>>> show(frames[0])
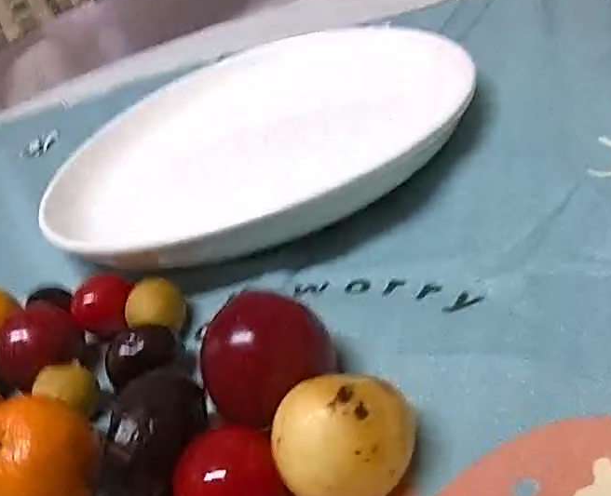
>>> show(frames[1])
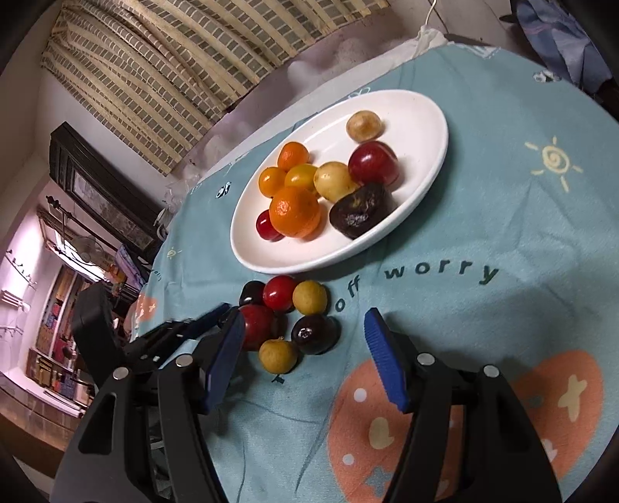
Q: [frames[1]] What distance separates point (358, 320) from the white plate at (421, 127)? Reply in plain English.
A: Roughly 179 millimetres.
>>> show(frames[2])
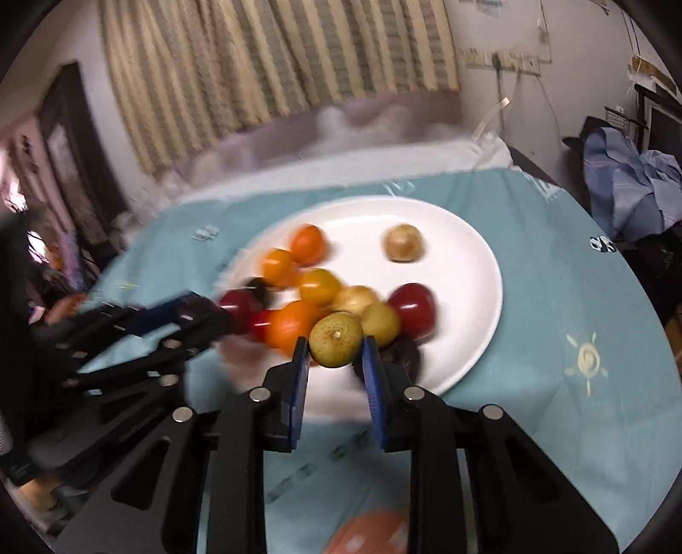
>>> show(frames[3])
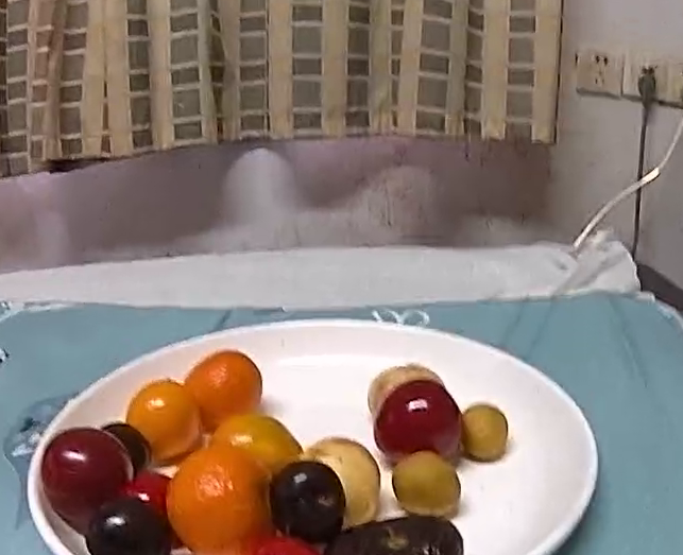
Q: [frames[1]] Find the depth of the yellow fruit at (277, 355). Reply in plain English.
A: Somewhere near 151 millimetres.
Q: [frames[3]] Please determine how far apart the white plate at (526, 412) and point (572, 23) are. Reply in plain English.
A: roughly 944 millimetres
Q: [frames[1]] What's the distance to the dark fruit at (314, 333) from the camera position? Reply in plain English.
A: 143 millimetres or so.
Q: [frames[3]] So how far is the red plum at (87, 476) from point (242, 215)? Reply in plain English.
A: It comes to 927 millimetres.
